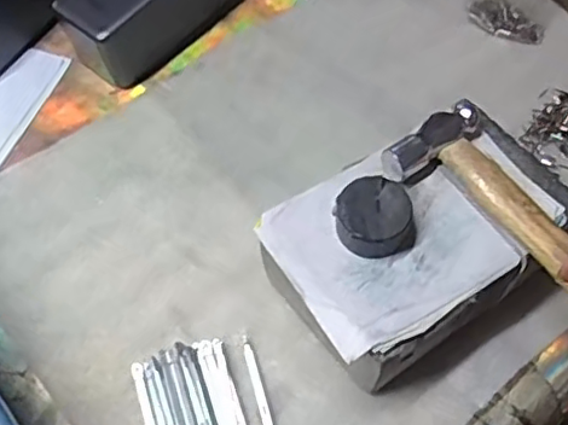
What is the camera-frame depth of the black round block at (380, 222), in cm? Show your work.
Edges: (332, 213), (414, 213)
Actual span across the line of sight ~ 4.2 cm
Apparent span = 414 - 332 = 82 px
Focal length ~ 710 px
Depth = focal length * actual span / apparent span = 710 * 4.2 / 82 = 36.4 cm
